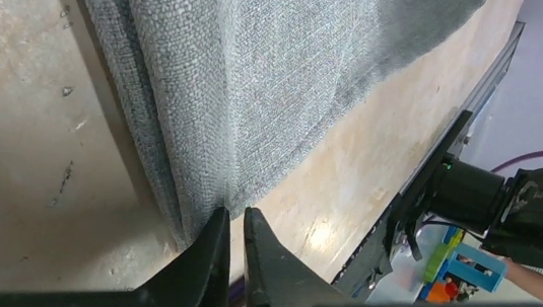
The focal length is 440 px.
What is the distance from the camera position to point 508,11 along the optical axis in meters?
0.508

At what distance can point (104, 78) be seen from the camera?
0.096 meters

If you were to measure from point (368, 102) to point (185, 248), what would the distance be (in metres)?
0.168

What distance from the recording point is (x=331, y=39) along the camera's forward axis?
16.7 cm

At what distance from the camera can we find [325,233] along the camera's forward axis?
277mm

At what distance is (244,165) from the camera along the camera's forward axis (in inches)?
6.03

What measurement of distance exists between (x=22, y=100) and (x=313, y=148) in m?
0.131

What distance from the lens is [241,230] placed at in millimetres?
177

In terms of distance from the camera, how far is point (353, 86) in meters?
0.203

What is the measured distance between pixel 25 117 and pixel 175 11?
38 millimetres

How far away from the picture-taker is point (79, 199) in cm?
10.3

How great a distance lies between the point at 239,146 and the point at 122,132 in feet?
0.159

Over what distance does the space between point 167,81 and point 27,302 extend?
7.4 cm

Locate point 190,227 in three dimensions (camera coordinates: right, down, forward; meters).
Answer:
(-0.024, 0.021, 0.125)

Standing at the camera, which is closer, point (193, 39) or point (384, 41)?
point (193, 39)

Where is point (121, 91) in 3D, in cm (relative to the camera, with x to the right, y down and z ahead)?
(-3.5, -1.4, 9.8)

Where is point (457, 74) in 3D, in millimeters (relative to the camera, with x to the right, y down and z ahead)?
(168, -72, 414)

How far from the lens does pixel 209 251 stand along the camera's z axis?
0.106 meters

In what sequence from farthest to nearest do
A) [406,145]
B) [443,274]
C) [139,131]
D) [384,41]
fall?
[443,274]
[406,145]
[384,41]
[139,131]

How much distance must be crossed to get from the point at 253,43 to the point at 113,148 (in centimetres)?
5.5

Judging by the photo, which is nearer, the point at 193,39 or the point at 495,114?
the point at 193,39

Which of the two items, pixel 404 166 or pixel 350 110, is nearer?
pixel 350 110

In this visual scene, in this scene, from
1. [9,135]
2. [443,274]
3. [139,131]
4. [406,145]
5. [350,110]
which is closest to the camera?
[9,135]
